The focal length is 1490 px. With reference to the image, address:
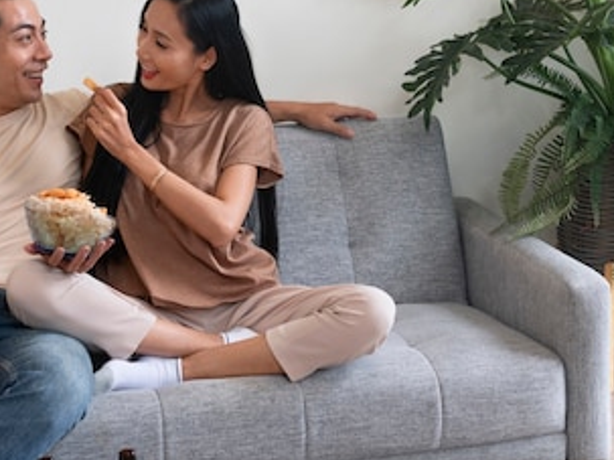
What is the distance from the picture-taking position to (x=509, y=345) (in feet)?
10.6

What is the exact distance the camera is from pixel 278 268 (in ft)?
11.6

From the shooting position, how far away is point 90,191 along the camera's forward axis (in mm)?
3255

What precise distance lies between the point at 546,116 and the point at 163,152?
1305 millimetres

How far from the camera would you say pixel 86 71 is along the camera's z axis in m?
3.72

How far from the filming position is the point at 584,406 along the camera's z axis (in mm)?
3202

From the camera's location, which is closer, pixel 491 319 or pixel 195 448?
pixel 195 448

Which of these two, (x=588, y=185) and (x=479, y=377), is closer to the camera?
(x=479, y=377)

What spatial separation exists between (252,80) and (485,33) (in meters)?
0.63

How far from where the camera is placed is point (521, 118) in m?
4.10

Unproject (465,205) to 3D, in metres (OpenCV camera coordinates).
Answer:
(0.41, -0.06, 3.83)

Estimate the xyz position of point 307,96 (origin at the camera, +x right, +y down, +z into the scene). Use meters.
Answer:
(0.00, -0.35, 3.90)

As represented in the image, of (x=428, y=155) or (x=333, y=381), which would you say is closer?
(x=333, y=381)

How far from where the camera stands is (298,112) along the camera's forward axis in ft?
11.9

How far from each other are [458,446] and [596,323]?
39cm

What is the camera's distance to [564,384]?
10.5 feet

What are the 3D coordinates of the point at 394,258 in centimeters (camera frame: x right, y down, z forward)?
(21, 7, 363)

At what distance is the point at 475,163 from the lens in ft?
13.4

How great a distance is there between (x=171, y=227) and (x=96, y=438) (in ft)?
1.78

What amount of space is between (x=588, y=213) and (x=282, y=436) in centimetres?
117

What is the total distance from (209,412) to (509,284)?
2.81ft
